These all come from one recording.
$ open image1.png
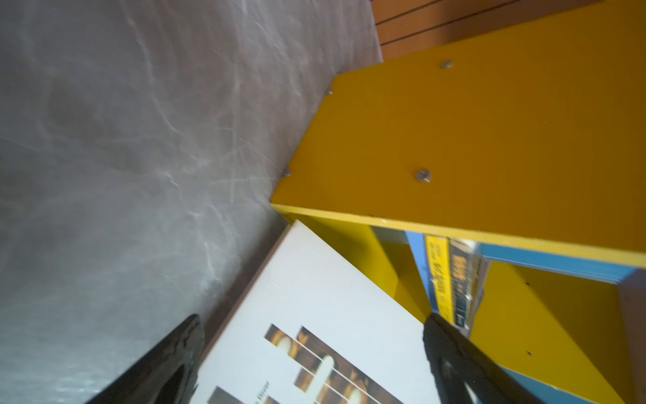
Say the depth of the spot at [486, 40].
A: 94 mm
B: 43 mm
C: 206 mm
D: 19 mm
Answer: C
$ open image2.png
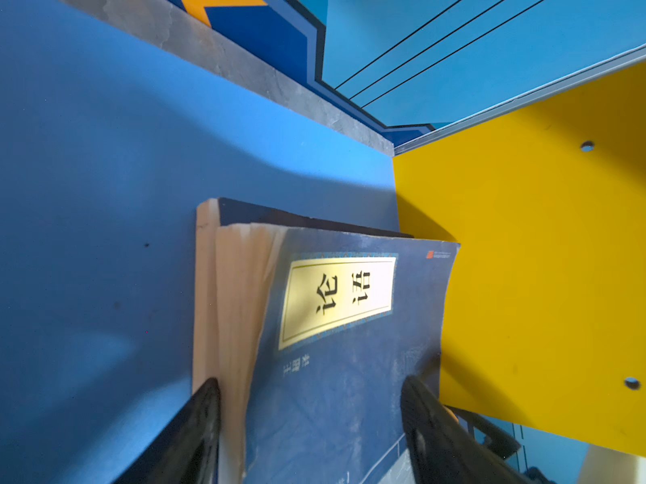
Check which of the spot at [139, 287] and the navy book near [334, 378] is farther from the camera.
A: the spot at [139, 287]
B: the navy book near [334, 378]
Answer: B
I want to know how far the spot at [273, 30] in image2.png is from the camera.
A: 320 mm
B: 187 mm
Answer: A
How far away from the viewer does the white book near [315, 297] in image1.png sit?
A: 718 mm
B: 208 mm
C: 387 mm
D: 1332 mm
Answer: B
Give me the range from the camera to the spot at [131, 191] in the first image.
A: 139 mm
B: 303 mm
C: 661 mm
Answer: A
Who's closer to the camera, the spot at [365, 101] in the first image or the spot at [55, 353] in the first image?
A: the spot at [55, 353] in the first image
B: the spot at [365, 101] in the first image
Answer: A
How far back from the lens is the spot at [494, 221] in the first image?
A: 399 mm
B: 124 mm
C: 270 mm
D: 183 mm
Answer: B
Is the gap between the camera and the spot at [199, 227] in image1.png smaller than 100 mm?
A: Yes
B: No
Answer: B
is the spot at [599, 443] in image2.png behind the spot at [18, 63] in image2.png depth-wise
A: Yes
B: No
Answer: A
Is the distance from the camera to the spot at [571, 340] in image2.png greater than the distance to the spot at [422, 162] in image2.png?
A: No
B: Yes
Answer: A
